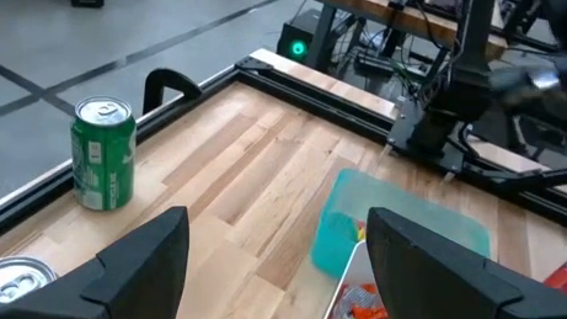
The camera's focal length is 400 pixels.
**Point 262,267 and point 226,19: distance? [meters] Tell me briefly.**
Straight-line distance, point 262,267 to point 226,19: 3.459 m.

**Point 258,158 is how far from the camera? [meters] Use a full sentence.**
The z-distance from the camera to point 258,158 is 0.599 m.

**Is point 11,158 located more distant from the camera compared to point 547,232?**
yes

**Checking: how far is point 287,214 from my camera right now? [meters] Use a full sentence.**
From where the picture was taken, point 287,214 is about 0.519 m away.

**i need the depth for point 161,203
[meters] Use a full sentence.**
The distance between the lens and point 161,203 is 0.475 m.

**Which lies at a shorter distance from the camera: point 226,19 or point 262,267? Use a full sentence.**
In the depth comparison of point 226,19 and point 262,267, the closer one is point 262,267.

